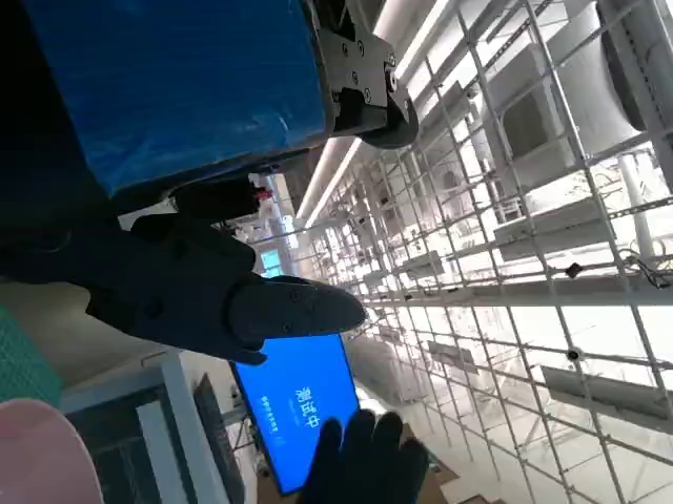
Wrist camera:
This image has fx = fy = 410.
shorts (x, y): not in frame
camera range to the blue screen at 301,403 (mm): 1272
